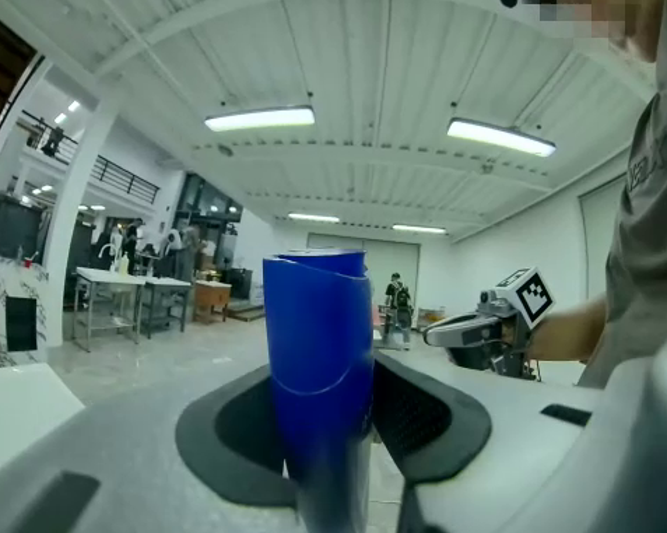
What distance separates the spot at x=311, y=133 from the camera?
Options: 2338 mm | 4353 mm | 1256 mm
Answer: 2338 mm
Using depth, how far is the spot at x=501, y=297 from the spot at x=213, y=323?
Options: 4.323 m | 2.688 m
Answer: 4.323 m
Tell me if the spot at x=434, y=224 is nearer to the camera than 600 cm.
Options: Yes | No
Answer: Yes
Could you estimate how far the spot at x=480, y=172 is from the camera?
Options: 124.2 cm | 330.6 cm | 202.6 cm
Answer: 202.6 cm
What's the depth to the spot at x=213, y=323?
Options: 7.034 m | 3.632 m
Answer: 3.632 m
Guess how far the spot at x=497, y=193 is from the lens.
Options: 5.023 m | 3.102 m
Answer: 3.102 m
